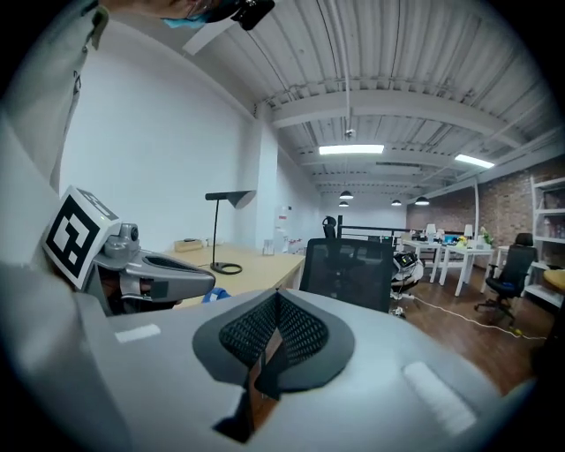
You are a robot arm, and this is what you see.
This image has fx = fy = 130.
Q1. For this image, determine the depth of the chair seen at (350, 273).
A) 0.41 meters
B) 0.64 meters
C) 1.02 meters
A1. B)

Q2. For this image, determine the depth of the spot at (327, 202).
A) 2.67 meters
B) 5.05 meters
A2. B)

Q3. For this image, determine the depth of the spot at (356, 152).
A) 0.54 meters
B) 2.11 meters
C) 0.85 meters
D) 1.34 meters
A3. B)

Q4. For this image, determine the depth of the spot at (247, 106).
A) 1.56 meters
B) 0.33 meters
C) 0.93 meters
D) 0.56 meters
A4. A)

